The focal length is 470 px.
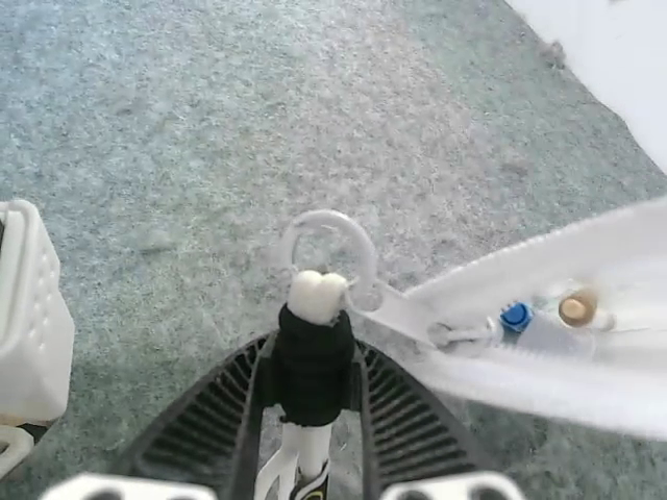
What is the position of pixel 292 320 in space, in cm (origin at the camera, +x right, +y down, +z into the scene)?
(-1.3, 1.8, 12.0)

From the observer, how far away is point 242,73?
0.327 metres

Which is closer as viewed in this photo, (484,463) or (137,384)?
(484,463)

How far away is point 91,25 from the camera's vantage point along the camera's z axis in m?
0.327

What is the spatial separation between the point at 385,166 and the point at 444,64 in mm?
140

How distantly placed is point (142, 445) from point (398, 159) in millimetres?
272

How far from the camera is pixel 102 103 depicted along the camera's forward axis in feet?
0.957

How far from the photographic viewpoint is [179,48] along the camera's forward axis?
1.093ft

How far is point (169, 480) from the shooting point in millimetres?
77

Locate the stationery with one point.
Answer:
(513, 316)

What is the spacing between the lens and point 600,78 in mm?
478

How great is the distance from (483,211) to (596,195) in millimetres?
111

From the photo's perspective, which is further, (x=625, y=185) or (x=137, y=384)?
(x=625, y=185)

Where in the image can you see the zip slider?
(448, 335)

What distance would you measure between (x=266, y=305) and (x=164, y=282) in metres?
0.054

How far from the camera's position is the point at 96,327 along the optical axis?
0.226 m

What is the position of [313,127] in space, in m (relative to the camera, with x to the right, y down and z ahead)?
(-0.020, -0.084, 0.320)

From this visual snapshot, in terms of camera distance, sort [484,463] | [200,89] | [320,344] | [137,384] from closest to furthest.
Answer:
[484,463] < [320,344] < [137,384] < [200,89]

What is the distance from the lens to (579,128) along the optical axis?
40.4 cm
